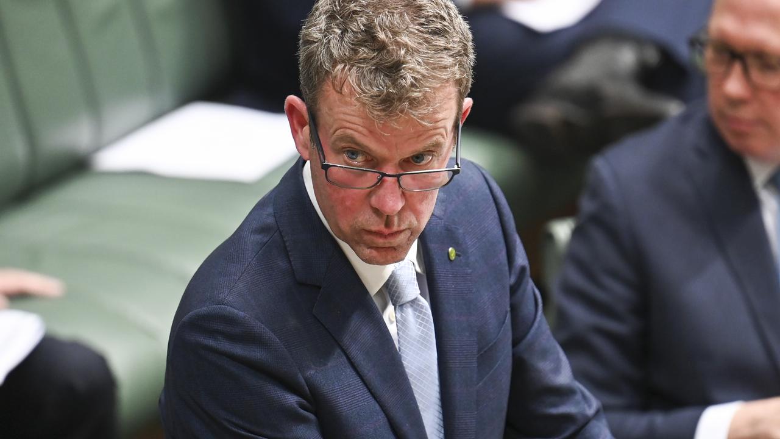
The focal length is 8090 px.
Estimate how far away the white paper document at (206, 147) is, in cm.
955.1
